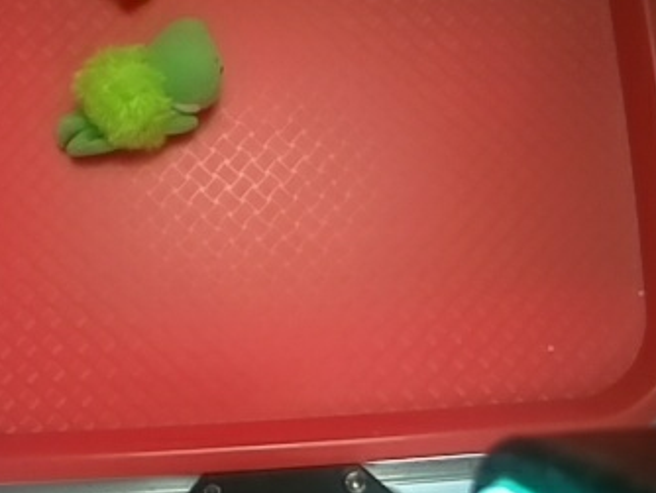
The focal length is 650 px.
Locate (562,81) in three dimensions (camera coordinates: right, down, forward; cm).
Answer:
(10.8, -7.6, 31.6)

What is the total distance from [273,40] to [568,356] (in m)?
0.193

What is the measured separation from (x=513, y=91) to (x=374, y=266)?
10.4 cm

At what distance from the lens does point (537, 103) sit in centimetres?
31.3

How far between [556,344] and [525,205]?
6.3 cm

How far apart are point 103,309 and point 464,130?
180 mm

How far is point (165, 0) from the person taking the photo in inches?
11.66

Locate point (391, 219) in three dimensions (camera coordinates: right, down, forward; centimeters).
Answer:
(2.8, -1.2, 29.4)

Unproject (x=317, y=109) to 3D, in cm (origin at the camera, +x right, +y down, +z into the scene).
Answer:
(-0.5, -6.2, 29.8)

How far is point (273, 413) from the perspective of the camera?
10.76 inches

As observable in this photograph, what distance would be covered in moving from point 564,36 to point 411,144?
0.300 ft

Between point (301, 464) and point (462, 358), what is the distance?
0.086 m

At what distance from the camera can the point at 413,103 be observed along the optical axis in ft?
0.998

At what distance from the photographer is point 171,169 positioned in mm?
285

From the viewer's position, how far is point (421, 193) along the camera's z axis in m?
0.298

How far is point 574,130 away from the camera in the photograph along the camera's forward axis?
31.3cm

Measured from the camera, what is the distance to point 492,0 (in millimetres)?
317

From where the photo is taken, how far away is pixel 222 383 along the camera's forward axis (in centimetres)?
27.3
